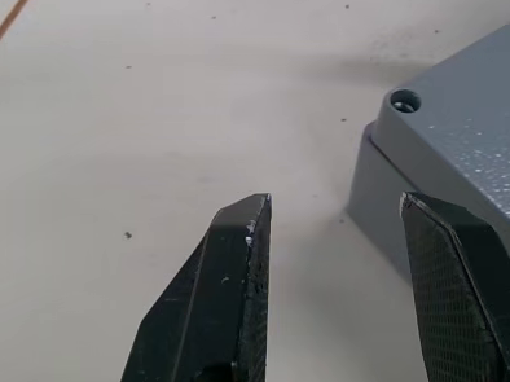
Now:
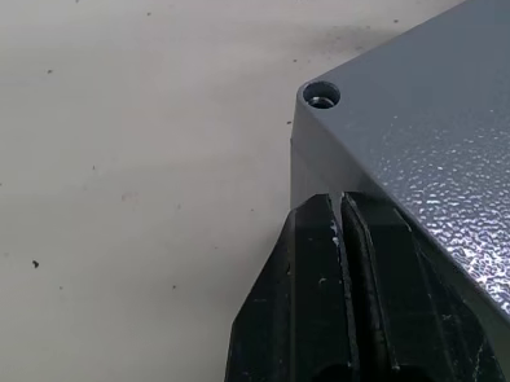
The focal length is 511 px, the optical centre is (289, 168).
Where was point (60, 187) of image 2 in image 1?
[145, 169]
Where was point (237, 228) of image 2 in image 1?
[302, 210]
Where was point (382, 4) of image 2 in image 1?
[424, 15]
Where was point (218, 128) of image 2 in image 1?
[281, 123]
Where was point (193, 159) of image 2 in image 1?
[261, 149]
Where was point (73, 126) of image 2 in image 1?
[153, 116]
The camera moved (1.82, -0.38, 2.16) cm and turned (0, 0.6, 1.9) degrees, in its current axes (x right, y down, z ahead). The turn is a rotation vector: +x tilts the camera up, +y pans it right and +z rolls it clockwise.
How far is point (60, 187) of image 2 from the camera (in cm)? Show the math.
In image 1: (145, 169)
Lens distortion: small
Without the rotation = (145, 169) rotated by (0, -0.6, -1.9) degrees = (139, 174)
Shift in x = 139 − 60 = 79 px
Pixels from centre = 139 − 289 = -150 px
Depth = (focal length × move right − pixels from centre × move ahead) ÷ shift = (511 × 1.82 − (-150) × 2.16) ÷ 79 = (930.02 − (-324)) ÷ 79 = 1254.02 ÷ 79 = 15.9 cm
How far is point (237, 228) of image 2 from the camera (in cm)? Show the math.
In image 1: (302, 210)
Lens distortion: small
Without the rotation = (302, 210) rotated by (0, -0.6, -1.9) degrees = (298, 210)
Shift in x = 298 − 237 = 61 px
Pixels from centre = 298 − 289 = 9 px
Depth = (focal length × move right − pixels from centre × move ahead) ÷ shift = (511 × 1.82 − 9 × 2.16) ÷ 61 = (930.02 − 19.44) ÷ 61 = 910.58 ÷ 61 = 14.9 cm
